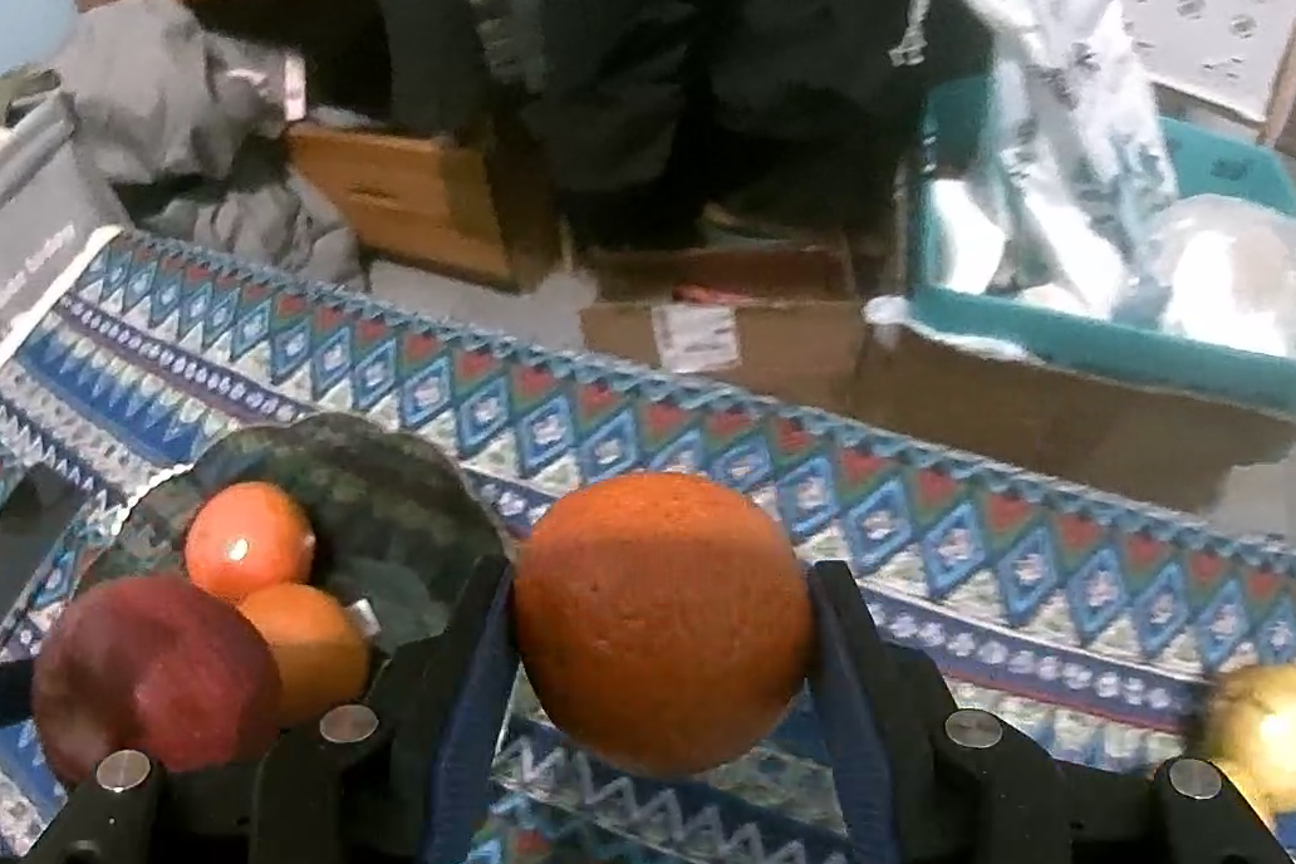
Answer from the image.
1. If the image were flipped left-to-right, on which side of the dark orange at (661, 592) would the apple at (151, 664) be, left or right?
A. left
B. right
B. right
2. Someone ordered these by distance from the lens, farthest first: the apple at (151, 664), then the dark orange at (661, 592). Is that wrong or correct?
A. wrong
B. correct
B. correct
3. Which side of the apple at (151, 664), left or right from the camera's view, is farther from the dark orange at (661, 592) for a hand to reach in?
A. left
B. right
A. left
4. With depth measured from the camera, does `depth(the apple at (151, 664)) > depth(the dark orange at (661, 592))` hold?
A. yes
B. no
A. yes
